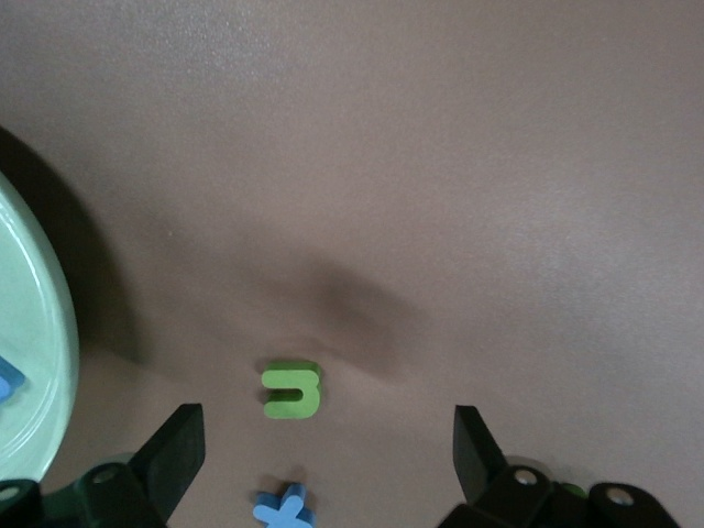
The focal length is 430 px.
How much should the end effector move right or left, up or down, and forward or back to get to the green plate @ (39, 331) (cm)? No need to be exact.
left 12, then up 4, then forward 1
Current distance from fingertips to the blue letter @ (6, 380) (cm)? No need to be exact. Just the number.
13
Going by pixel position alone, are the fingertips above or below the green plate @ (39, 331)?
below
